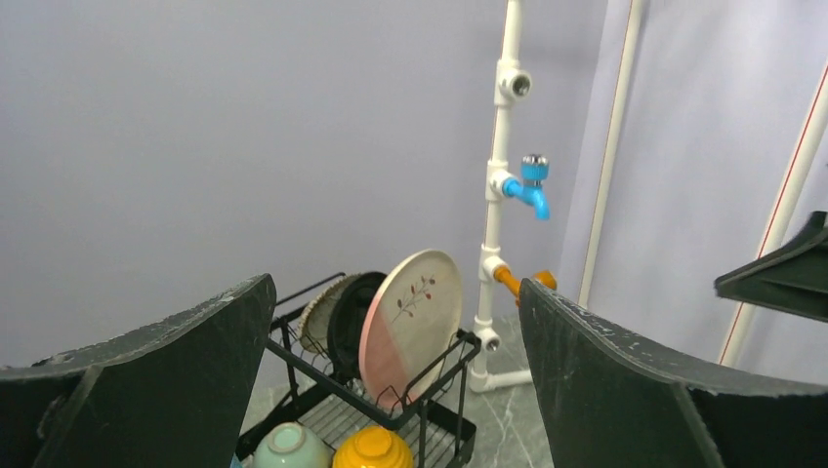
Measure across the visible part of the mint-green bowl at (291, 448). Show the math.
True span ≈ 9.9 cm
Edges: (259, 445), (325, 445)
Span in pixels = 325 - 259 = 66 px
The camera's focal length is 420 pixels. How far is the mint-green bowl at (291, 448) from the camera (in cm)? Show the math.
Distance from the camera = focal length * true span / span in pixels = 420 * 9.9 / 66 = 63.0 cm
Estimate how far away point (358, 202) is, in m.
0.810
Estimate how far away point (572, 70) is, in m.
0.952
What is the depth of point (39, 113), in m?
0.555
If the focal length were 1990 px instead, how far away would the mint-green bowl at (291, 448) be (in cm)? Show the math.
Distance from the camera = focal length * true span / span in pixels = 1990 * 9.9 / 66 = 298.5 cm
